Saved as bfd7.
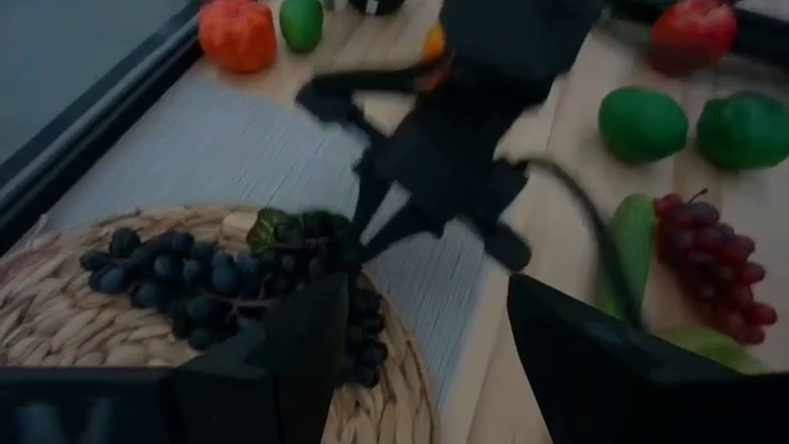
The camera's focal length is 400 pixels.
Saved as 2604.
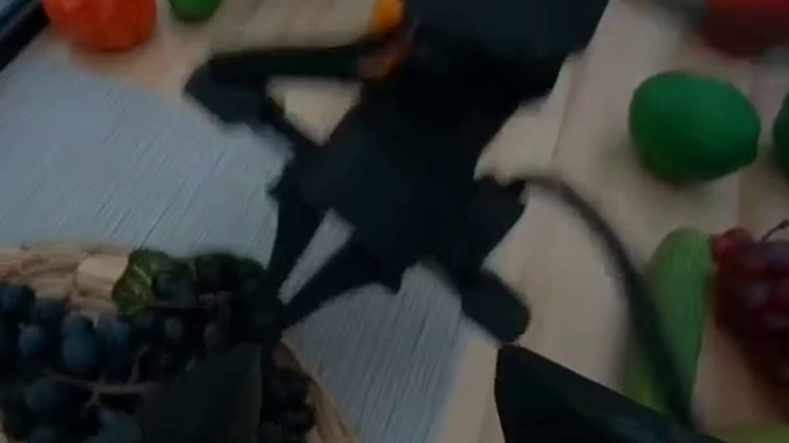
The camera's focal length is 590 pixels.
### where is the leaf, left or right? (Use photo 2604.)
left

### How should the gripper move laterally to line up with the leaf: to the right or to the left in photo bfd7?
left

